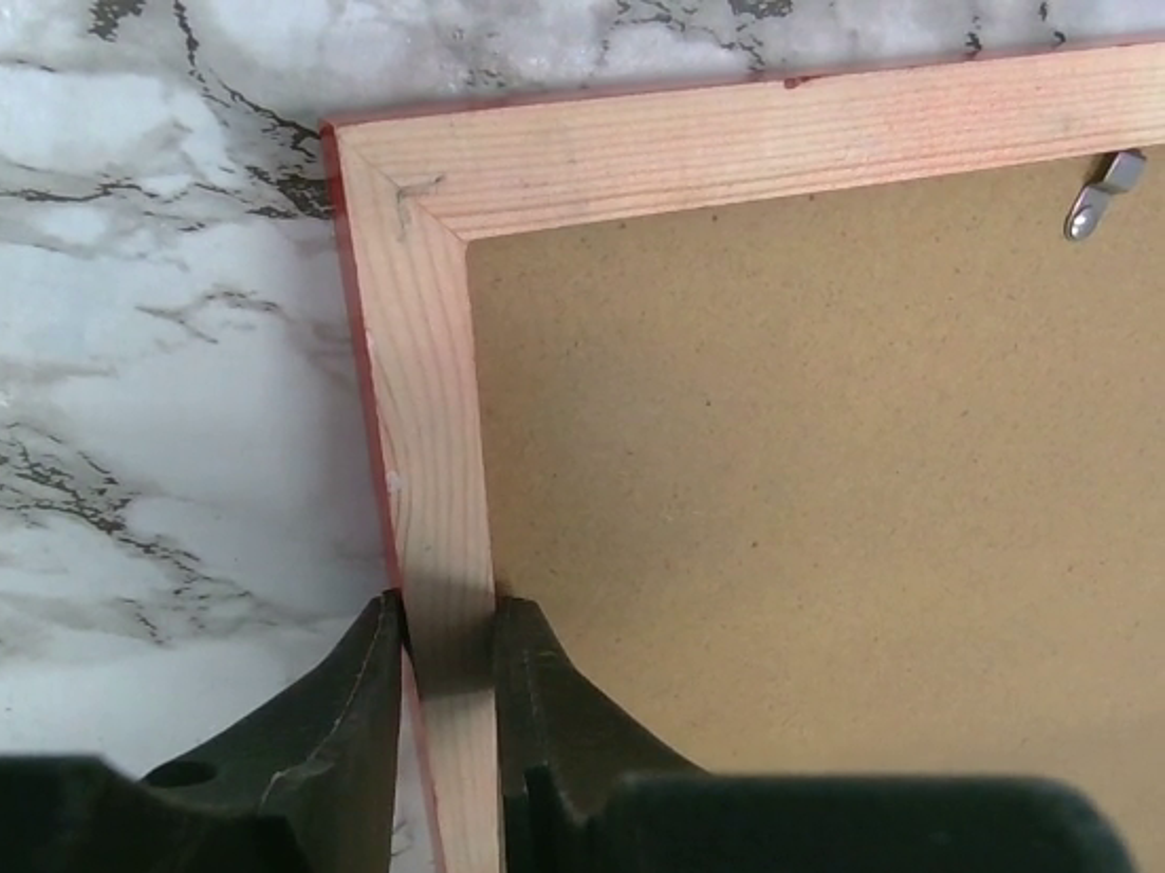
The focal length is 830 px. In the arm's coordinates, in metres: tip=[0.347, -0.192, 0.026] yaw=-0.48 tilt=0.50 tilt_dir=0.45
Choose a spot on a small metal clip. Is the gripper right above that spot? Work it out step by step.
Small metal clip: pixel (1125, 168)
Going straight down, the gripper lands at: (458, 621)
Gap right in the image ≈ 0.122 m
Gap up in the image ≈ 0.074 m
Image right, in the arm's axes = (cos(yaw), sin(yaw)) = (cos(-0.48), sin(-0.48)) = (0.887, -0.462)
Image up, in the arm's axes = (-sin(yaw), cos(yaw)) = (0.462, 0.887)
Move = gap right · image right + gap up · image up = 0.122 · (0.887, -0.462) + 0.074 · (0.462, 0.887) = (0.142, 0.009) m
Target = tip + move = (0.347, -0.192) + (0.142, 0.009) = (0.489, -0.183) m
Distance to move = √(0.142² + 0.009²) = 0.142 m
Lined up (within 0.02 m)? 0.142 ≥ 0.02, so no
